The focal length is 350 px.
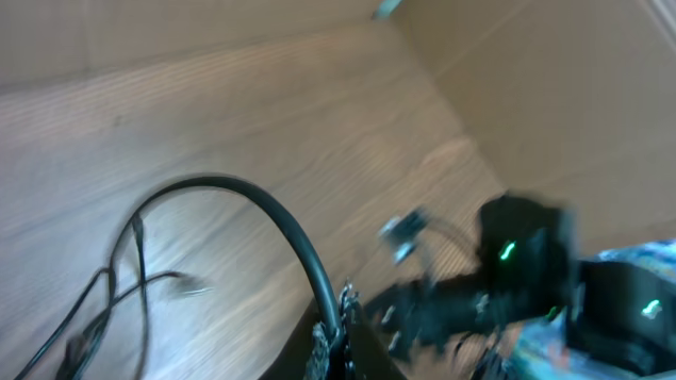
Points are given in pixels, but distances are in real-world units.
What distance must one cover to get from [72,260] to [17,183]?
4.15 inches

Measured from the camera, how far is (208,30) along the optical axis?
55.1 cm

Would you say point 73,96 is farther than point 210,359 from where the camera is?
Yes

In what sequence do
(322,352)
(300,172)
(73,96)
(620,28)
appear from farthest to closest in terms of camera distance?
1. (620,28)
2. (300,172)
3. (73,96)
4. (322,352)

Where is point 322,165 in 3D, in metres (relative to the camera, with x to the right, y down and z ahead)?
(-0.029, -0.044, 0.627)

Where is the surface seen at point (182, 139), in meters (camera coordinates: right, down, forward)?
(-0.227, -0.073, 0.507)

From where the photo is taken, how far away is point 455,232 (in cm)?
75.6

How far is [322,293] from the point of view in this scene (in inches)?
3.38

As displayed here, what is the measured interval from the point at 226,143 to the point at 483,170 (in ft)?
2.199

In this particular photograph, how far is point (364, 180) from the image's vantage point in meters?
0.669

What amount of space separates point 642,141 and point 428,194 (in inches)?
17.61

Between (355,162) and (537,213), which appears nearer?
(537,213)

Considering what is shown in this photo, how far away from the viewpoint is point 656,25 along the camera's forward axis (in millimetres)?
617

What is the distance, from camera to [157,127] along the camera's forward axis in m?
0.493

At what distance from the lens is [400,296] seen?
0.298m

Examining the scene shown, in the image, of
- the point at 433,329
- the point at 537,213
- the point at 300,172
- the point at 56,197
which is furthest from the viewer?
the point at 300,172

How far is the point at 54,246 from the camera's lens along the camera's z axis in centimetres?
38.3

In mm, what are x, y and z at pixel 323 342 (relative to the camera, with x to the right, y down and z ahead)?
(-3, 31, 70)

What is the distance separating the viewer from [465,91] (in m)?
0.892

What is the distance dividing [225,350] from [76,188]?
0.268m

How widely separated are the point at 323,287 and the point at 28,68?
516 millimetres

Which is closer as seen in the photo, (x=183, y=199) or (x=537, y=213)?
(x=537, y=213)

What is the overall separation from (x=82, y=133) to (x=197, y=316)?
275 mm
